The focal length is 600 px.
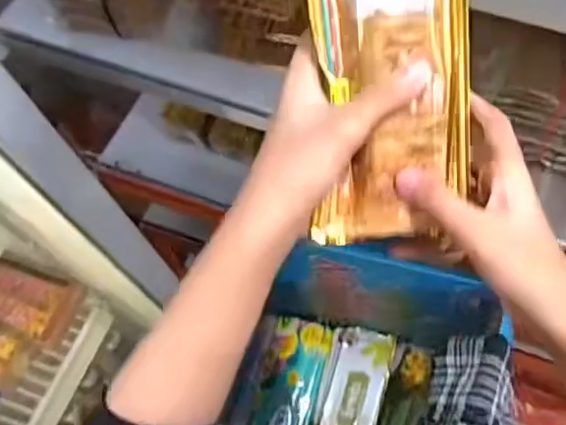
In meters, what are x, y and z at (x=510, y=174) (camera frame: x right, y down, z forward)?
(0.122, -0.020, 0.310)

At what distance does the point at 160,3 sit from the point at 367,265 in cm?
40.0

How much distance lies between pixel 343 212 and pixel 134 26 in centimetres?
46.6

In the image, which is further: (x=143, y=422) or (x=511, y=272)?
(x=143, y=422)

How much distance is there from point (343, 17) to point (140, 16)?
422 mm

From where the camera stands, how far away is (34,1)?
0.726 meters

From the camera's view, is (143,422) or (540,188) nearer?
(143,422)

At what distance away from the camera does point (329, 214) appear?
0.339 metres

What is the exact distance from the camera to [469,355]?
2.223 ft

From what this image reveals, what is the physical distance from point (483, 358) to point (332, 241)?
1.284 feet

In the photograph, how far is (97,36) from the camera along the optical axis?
722 mm

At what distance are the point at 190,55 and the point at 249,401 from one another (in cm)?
54.7

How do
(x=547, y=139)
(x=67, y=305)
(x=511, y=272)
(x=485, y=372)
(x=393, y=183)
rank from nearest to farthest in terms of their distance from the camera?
(x=511, y=272) → (x=393, y=183) → (x=547, y=139) → (x=485, y=372) → (x=67, y=305)

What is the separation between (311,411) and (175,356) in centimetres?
67.3

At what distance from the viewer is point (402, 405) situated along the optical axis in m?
0.910

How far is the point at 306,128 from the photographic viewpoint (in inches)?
12.82

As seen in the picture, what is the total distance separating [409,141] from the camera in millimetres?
318

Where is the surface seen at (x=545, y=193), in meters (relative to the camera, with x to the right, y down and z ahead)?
(0.257, -0.019, 0.560)

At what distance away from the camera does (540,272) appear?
293 millimetres

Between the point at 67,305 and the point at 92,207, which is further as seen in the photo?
the point at 67,305

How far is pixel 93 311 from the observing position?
36.07 inches

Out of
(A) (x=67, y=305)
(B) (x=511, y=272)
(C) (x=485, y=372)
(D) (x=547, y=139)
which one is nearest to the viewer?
(B) (x=511, y=272)

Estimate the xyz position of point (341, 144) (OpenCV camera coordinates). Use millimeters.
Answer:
(32, -36, 318)
